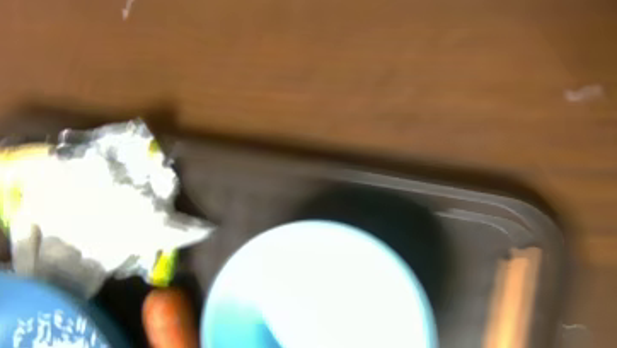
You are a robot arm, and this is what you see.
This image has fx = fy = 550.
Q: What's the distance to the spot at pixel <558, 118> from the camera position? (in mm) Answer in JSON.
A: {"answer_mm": 289}
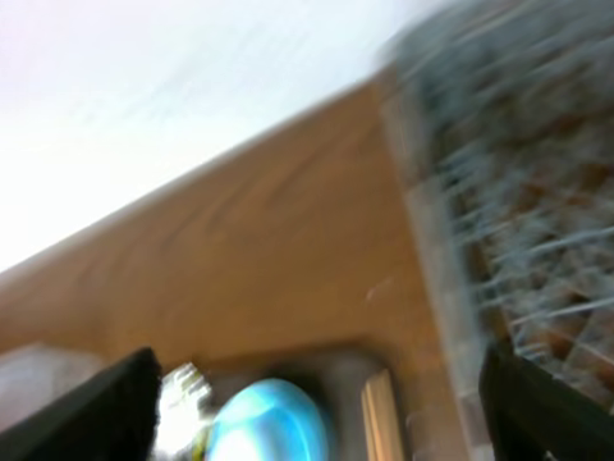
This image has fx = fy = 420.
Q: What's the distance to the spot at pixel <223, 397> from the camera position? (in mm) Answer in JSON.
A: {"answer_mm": 478}
